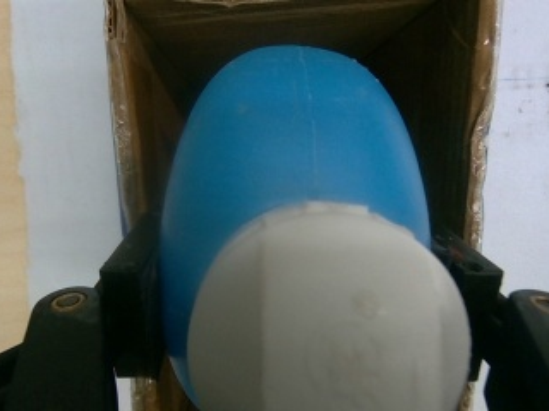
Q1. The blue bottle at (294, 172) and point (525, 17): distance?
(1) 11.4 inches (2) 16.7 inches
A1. 1

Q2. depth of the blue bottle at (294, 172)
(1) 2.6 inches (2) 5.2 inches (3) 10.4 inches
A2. 1

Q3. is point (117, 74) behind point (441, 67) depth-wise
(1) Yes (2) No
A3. 2

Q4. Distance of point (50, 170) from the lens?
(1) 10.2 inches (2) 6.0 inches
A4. 1

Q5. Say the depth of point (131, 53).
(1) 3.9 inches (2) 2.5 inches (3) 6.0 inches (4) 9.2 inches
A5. 1

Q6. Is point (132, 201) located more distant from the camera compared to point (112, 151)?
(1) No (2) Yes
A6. 1

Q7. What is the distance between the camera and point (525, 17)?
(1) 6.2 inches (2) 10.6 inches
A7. 2

